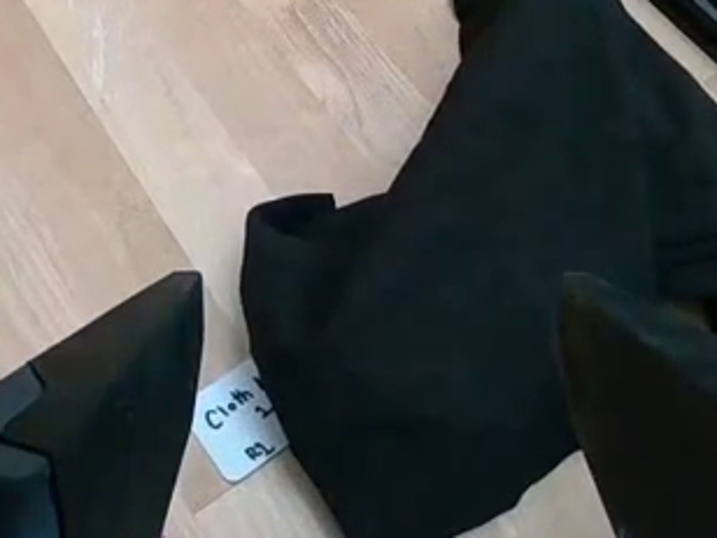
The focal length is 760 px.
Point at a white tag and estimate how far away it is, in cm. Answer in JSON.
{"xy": [238, 429], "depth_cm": 28.0}
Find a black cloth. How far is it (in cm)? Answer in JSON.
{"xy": [585, 168], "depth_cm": 31.6}
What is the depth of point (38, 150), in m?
0.331
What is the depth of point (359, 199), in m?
0.339
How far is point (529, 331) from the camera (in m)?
0.277
